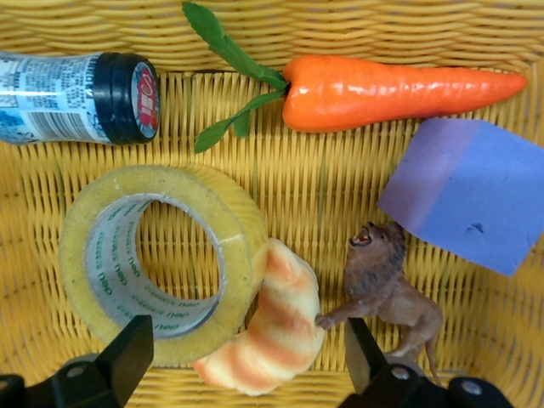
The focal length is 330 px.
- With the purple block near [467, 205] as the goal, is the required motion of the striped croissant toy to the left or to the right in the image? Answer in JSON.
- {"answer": "right"}
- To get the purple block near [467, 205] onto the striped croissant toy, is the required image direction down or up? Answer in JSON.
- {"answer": "down"}
